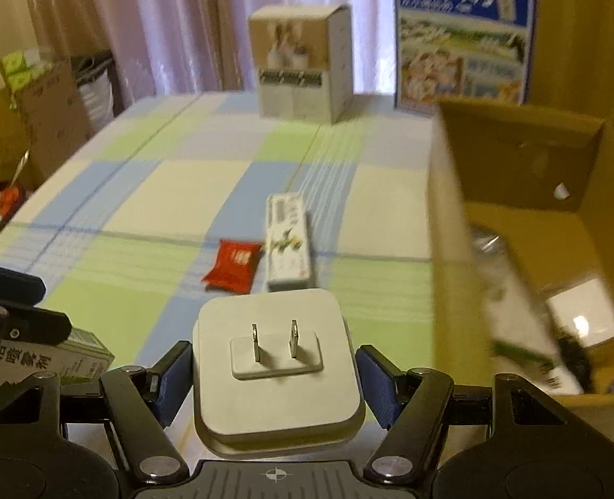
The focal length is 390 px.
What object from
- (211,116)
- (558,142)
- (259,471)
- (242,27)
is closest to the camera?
(259,471)

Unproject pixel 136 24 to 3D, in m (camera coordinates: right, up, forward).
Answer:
(-0.694, 0.953, 1.352)

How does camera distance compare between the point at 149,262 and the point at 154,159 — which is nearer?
the point at 149,262

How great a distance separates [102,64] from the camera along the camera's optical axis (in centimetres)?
133.4

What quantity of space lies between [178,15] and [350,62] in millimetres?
1085

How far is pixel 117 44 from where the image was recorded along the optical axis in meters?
1.419

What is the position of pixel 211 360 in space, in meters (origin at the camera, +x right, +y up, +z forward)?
(-0.029, -0.034, 0.117)

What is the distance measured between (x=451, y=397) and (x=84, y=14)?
6.435 ft

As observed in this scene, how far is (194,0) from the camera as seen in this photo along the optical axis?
1.271m

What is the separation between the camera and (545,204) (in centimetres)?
41.4

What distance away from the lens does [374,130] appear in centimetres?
59.2

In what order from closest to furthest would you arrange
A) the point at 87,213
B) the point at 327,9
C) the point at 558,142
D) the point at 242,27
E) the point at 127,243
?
the point at 558,142
the point at 127,243
the point at 87,213
the point at 327,9
the point at 242,27

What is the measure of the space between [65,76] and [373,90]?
46.26 inches

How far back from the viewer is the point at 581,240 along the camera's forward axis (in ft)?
1.238

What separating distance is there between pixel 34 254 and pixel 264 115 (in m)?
0.424

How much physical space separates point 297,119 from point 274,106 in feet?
0.147

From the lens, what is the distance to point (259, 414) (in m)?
0.105

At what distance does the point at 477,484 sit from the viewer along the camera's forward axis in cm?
5.0

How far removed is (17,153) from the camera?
0.988m

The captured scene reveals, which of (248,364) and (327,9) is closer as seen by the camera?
(248,364)

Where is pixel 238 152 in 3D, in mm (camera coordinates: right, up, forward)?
(-99, 142, 562)

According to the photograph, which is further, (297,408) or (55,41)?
(55,41)

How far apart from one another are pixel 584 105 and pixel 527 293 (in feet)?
2.082
